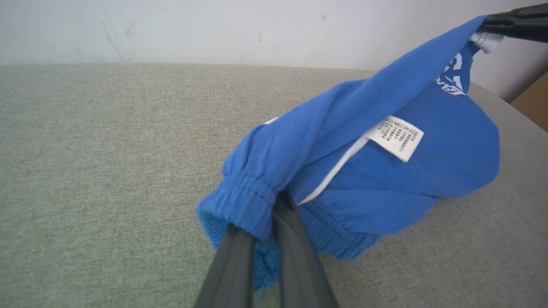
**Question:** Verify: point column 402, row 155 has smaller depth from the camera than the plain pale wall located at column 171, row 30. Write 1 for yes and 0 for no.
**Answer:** 1

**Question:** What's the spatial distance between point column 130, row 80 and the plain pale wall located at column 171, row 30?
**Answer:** 6.8 inches

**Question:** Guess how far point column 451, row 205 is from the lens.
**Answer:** 6.9 inches

